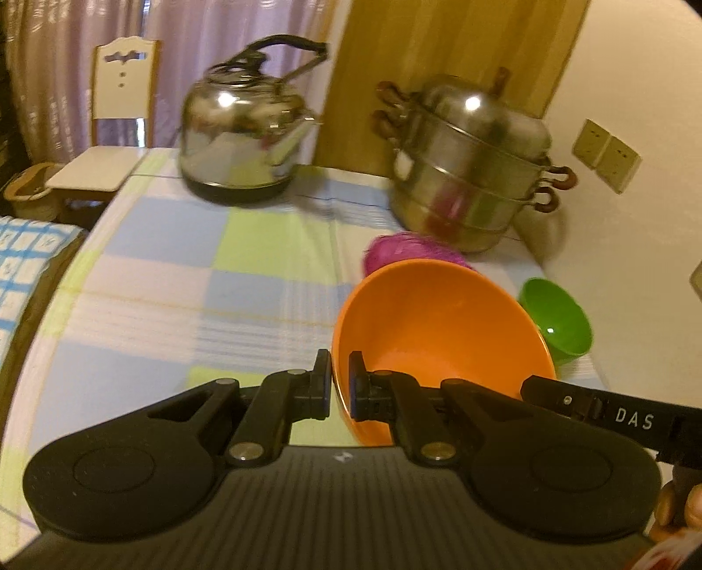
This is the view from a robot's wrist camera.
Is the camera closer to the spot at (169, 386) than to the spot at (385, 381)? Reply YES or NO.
NO
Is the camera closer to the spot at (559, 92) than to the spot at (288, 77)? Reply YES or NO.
NO
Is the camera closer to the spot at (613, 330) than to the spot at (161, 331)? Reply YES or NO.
NO
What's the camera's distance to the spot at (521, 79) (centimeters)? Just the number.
55.7
